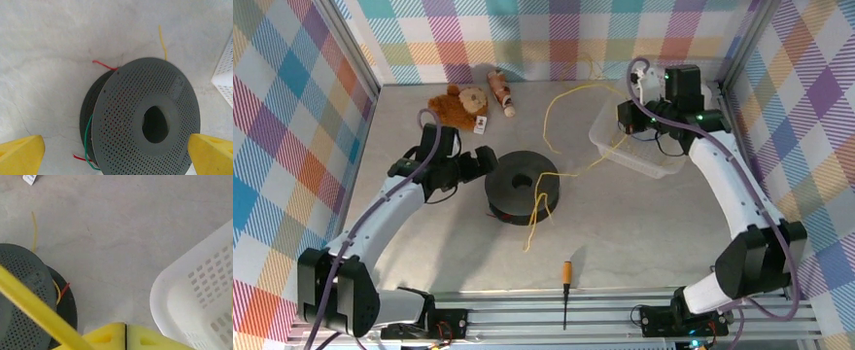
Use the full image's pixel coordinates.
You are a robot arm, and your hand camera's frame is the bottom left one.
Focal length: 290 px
I'm trying to figure out if the white slotted basket at column 215, row 281 or the spot at column 99, row 205 is closer to the camera. Which? The white slotted basket at column 215, row 281.
Work out how far the spot at column 159, row 348 is from the camera's viewpoint. (in inches) Approx. 3.0 inches.
Can you tell me which is farther away, the spot at column 104, row 279 or the spot at column 34, row 232? The spot at column 34, row 232.
